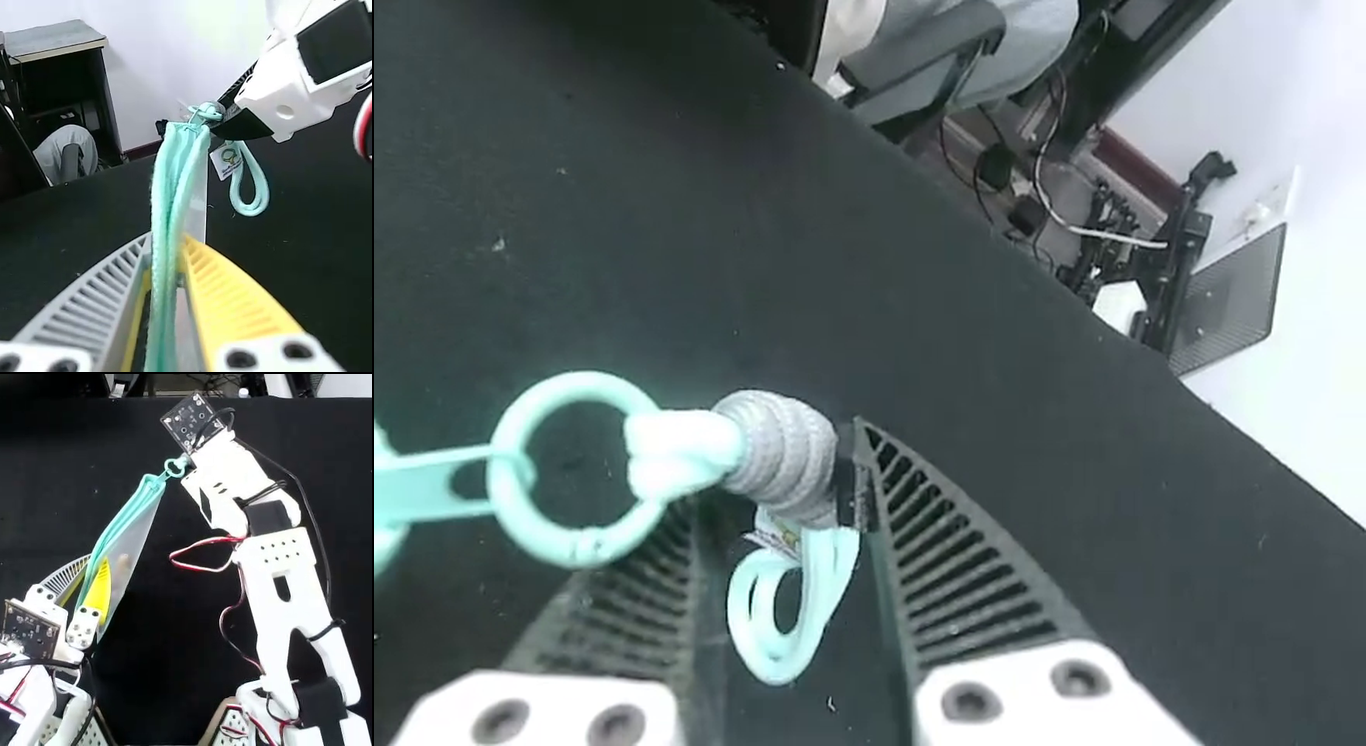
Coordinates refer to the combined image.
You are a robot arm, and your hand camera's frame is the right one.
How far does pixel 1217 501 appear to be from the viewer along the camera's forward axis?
0.375 meters

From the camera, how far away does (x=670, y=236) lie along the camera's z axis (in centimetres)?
30.3

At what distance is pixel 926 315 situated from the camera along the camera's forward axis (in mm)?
341

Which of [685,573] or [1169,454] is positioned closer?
[685,573]

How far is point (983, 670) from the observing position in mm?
78

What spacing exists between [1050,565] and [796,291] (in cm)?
17.0

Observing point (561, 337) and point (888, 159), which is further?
point (888, 159)

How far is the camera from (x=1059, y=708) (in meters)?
0.073

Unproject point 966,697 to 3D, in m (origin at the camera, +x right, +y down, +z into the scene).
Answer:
(0.012, 0.037, 0.078)

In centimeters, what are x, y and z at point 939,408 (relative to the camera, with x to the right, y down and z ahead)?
(3.6, 2.2, 32.6)

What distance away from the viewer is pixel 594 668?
8.0 cm

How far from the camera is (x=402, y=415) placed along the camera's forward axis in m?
0.240

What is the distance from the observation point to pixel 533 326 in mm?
267

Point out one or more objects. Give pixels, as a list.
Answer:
- ring [568,483]

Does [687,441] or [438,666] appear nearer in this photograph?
[687,441]

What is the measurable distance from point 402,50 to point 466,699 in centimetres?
30.4

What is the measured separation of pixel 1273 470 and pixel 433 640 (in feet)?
1.346

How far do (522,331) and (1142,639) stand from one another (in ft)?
0.978
